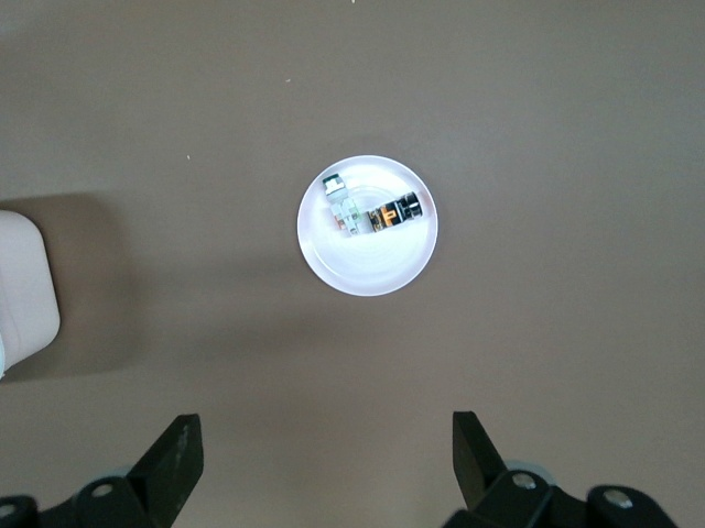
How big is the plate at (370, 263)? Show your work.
Physical size ≈ 18.5 cm
Edges: (367, 155), (367, 295)
Size in the image = 295 − 155 = 140 px
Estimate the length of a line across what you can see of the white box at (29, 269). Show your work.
Physical size ≈ 17.4 cm
Edges: (29, 221), (29, 354)
Size in the image = 354 − 221 = 133 px
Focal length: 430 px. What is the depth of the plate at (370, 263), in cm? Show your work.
Depth = focal length × physical size ÷ size in the image = 430 × 18.5 ÷ 140 = 56.8 cm
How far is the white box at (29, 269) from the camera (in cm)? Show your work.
Depth = focal length × physical size ÷ size in the image = 430 × 17.4 ÷ 133 = 56.3 cm
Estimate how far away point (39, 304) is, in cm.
55.1
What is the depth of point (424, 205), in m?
0.563
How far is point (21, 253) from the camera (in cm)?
52.7
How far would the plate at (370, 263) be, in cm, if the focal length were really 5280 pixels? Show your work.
Depth = focal length × physical size ÷ size in the image = 5280 × 18.5 ÷ 140 = 697.7 cm
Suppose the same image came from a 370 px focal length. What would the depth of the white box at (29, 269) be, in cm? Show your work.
Depth = focal length × physical size ÷ size in the image = 370 × 17.4 ÷ 133 = 48.4 cm
